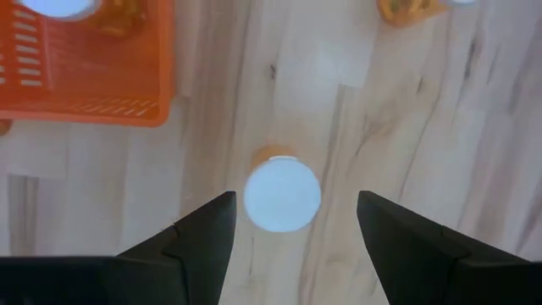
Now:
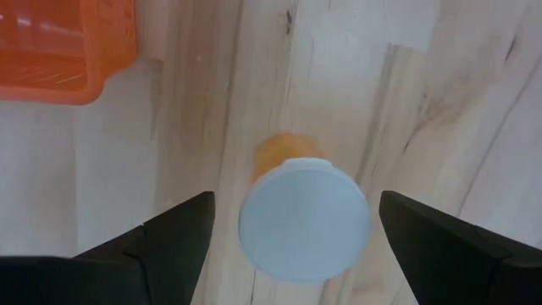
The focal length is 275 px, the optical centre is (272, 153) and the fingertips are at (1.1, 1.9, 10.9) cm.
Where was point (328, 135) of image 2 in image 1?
[301, 146]
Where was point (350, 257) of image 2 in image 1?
[309, 226]
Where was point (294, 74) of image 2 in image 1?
[277, 104]
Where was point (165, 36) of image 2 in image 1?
[192, 81]
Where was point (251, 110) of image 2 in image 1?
[249, 129]
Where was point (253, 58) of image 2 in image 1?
[250, 95]
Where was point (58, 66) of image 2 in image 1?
[137, 104]
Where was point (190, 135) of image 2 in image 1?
[207, 148]
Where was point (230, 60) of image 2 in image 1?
[234, 96]
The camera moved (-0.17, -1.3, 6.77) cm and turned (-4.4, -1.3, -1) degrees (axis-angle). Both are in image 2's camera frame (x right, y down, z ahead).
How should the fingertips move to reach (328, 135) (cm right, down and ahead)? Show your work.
Match in image 1: (301, 146)
Lens distortion: small
Corrected for the turn = (301, 146) rotated by (4.4, 1.3, 1) degrees = (308, 125)
Parallax in x = 308 - 328 = -20 px
Pixels from centre = 308 - 272 = 36 px
Depth = (focal length * move right - pixels from centre * move ahead) / parallax = (275 * (-0.17) - 36 * 6.77) / (-20) = (-46.75 - 243.72) / (-20) = -290.47 / (-20) = 14.5 cm
Right of the camera = (x - centre x) * depth / focal length = (328 - 272) * 14.5 / 275 = 3.0 cm
Down from the camera = (y - centre y) * depth / focal length = (135 - 153) * 14.5 / 275 = -0.9 cm
Offset = (right, down, depth) - fingertips = (3.0, -0.9, 14.5) - (1.1, 1.9, 10.9) = (1.9, -2.8, 3.6) cm
Between the fingers? no
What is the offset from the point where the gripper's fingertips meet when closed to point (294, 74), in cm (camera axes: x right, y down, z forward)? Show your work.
Match in image 1: (277, 104)
Lens distortion: small, but the point shifts too little to triangulate reliably
Depth by eye: about 14.3 cm
Right of the camera = (x - centre x) * depth / focal length = (294 - 272) * 14.3 / 275 = 1.1 cm
Down from the camera = (y - centre y) * depth / focal length = (74 - 153) * 14.3 / 275 = -4.1 cm
Offset = (right, down, depth) - fingertips = (1.1, -4.1, 14.3) - (1.1, 1.9, 10.9) = (0.0, -6.0, 3.4) cm
Between the fingers? no
